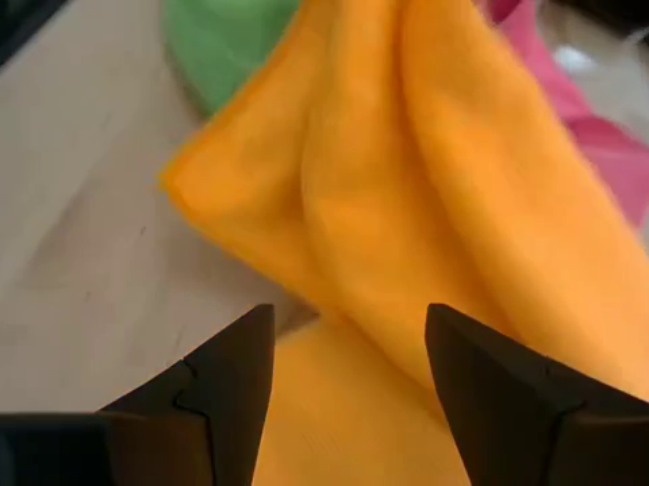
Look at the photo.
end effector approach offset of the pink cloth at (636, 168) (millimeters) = 181
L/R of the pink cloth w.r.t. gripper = right
